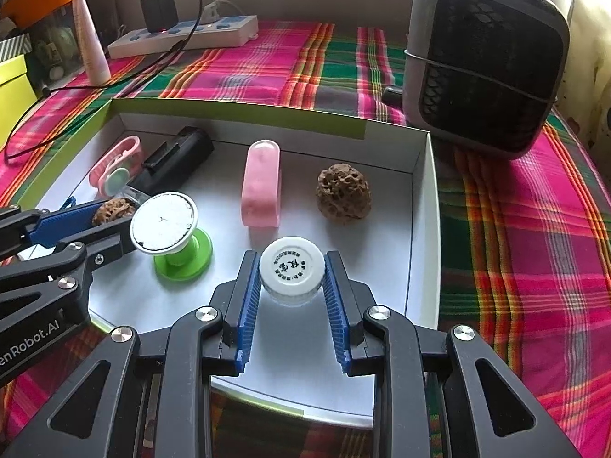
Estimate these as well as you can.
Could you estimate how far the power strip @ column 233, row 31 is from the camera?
roughly 0.319 meters
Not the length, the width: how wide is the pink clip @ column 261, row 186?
roughly 0.018 meters
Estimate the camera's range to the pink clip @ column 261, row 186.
roughly 0.139 meters
